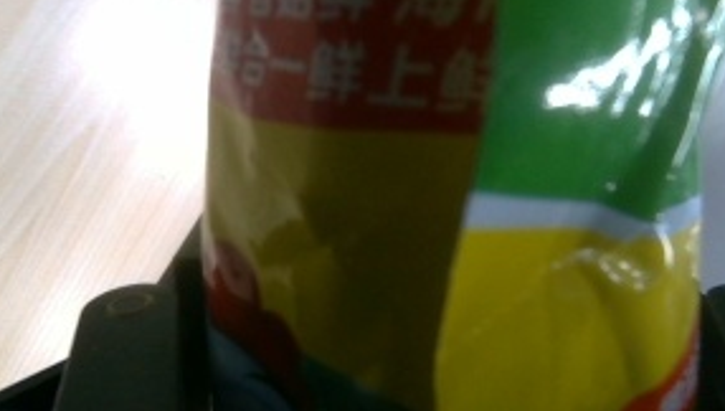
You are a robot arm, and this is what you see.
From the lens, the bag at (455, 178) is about 5.3 centimeters away.
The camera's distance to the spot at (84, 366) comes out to 6.6 centimeters.
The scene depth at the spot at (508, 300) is 5.7 centimeters.
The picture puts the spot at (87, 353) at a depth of 6.8 centimeters.
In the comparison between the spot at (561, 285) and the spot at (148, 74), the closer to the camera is the spot at (561, 285).
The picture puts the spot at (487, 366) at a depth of 5.7 centimeters.
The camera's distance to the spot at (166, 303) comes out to 7.9 centimeters.
